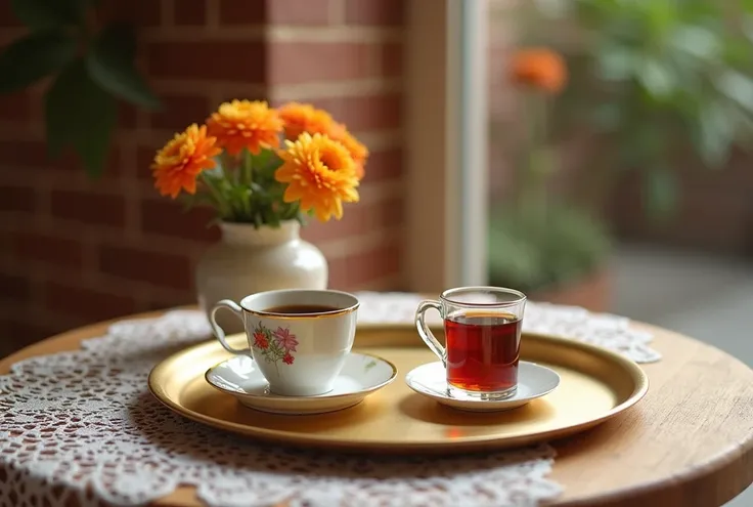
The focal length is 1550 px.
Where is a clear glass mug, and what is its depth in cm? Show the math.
Pixel: (478, 339)
Edges: (466, 287), (490, 398)
Size in the image = sqrt((490 - 466)^2 + (398 - 287)^2) = 114 px
Physical size: about 8.6 cm
Distance from the camera = focal length * physical size / size in the image = 1550 * 8.6 / 114 = 116.9 cm
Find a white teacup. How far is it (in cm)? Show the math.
Pixel: (295, 336)
Edges: (211, 322), (352, 346)
Size in the image = sqrt((352 - 211)^2 + (346 - 322)^2) = 143 px
Physical size: about 10.8 cm
Distance from the camera = focal length * physical size / size in the image = 1550 * 10.8 / 143 = 117.1 cm
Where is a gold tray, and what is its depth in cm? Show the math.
Pixel: (407, 408)
Edges: (162, 399), (645, 391)
Size in the image = sqrt((645 - 162)^2 + (399 - 391)^2) = 483 px
Physical size: about 36.3 cm
Distance from the camera = focal length * physical size / size in the image = 1550 * 36.3 / 483 = 116.5 cm
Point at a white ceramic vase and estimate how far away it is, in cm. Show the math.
Pixel: (257, 265)
Edges: (196, 282), (318, 249)
Size in the image = sqrt((318 - 196)^2 + (282 - 249)^2) = 126 px
Physical size: about 11.2 cm
Distance from the camera = focal length * physical size / size in the image = 1550 * 11.2 / 126 = 137.8 cm
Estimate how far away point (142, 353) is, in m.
1.363
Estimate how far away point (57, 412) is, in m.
1.180
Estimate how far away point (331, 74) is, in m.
1.834
